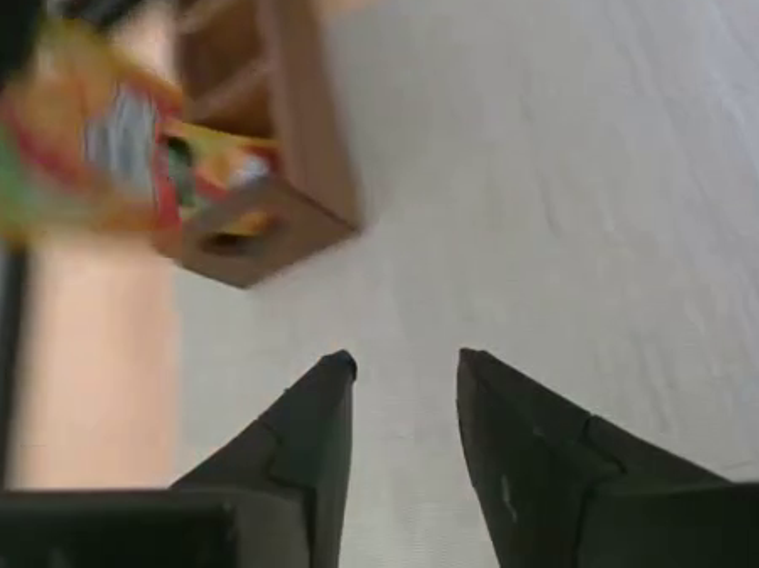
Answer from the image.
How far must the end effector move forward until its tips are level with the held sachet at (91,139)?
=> About 0.051 m.
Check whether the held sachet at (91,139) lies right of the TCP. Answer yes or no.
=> no
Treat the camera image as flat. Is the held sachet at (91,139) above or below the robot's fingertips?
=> Above.
